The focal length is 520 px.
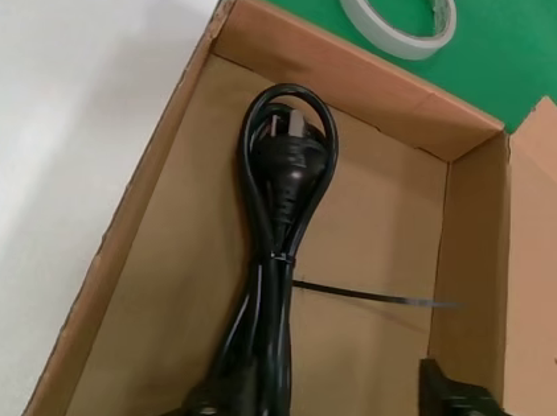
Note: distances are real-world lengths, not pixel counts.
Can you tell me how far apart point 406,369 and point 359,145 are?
132mm

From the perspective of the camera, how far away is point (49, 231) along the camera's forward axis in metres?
0.235

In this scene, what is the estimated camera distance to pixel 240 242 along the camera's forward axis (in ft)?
0.875

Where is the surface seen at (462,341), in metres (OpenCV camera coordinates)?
(0.098, 0.071, 0.274)

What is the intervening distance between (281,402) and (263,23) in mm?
182

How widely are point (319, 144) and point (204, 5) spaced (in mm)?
117

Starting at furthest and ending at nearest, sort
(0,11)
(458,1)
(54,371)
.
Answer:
(458,1)
(0,11)
(54,371)

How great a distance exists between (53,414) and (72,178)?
0.332 ft

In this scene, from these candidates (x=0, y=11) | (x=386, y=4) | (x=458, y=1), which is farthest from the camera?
(x=458, y=1)

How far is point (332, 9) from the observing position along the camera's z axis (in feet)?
1.127

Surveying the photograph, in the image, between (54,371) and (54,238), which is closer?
(54,371)

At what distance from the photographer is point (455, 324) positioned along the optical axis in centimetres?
28.2

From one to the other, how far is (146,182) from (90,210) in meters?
0.029

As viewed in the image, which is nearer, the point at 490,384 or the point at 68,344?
the point at 68,344

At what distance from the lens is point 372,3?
0.361m

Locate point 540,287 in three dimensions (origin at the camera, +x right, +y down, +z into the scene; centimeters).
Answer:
(14.6, 4.4, 28.3)

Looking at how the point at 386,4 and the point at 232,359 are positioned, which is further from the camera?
the point at 386,4

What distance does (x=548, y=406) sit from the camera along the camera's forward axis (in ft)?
0.872

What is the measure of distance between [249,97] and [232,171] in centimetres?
4.8

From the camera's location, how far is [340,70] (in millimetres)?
285

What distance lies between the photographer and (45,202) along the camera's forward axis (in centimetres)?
23.8

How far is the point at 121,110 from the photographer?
0.264 meters

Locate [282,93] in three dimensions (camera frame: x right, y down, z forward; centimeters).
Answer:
(0.2, -6.3, 27.9)
